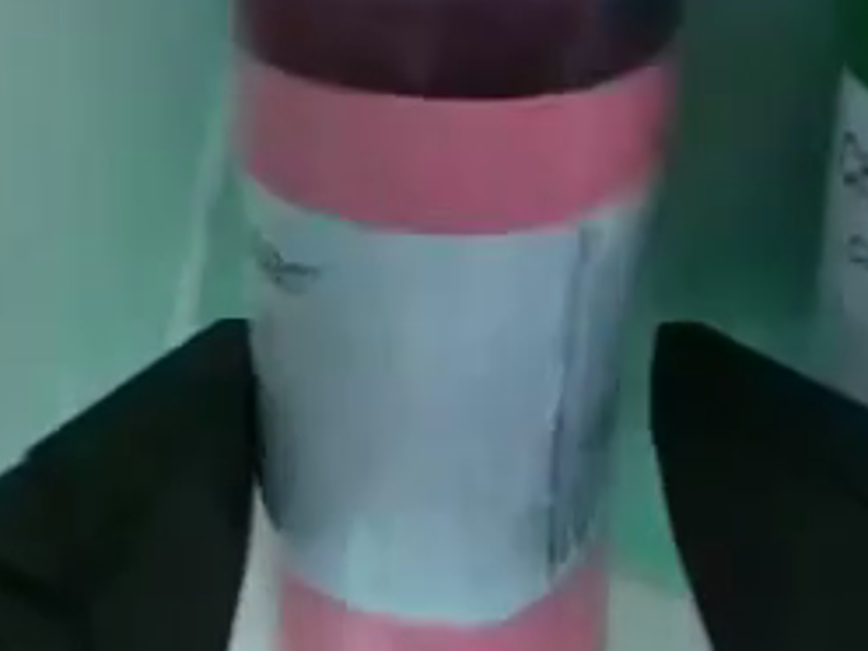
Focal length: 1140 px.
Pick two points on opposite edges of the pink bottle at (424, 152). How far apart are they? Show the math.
Physical span ~ 3.2 cm
Edges: (243, 152), (659, 152)
Span in pixels = 659 - 243 = 416 px
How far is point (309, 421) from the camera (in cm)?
9.1
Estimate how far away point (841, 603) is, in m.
0.072
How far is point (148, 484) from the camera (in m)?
0.072
